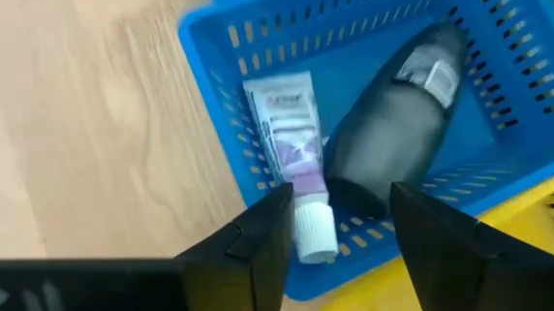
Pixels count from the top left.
(1) To swap the places of the white tube located at 281,95 and the dark grey bottle located at 385,140, which way in the image must the white tube located at 281,95 move, left or right?
Solution: Right
(2) If a tool sweeps the dark grey bottle located at 385,140 leftward in the camera image, does the dark grey bottle located at 385,140 get closer to the white tube located at 281,95?
Solution: Yes
